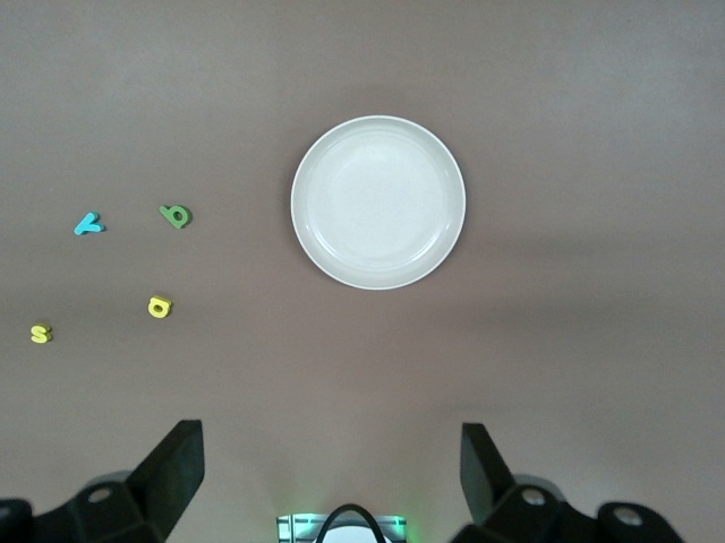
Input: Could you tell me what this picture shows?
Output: It looks down on a grayish-brown surface with a round white plate and four small colorful letter-shaped pieces, with black gripper fingers and part of a shiny greenish object with a black loop at the bottom edge.
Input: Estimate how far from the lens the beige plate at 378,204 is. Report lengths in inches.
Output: Close to 20 in.
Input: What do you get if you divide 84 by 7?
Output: 12
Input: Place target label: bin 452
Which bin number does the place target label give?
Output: Bin 452
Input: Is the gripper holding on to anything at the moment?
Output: No, its fingers are open and not holding anything.
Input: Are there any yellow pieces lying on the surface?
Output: Yes, there are yellow pieces on the left side.
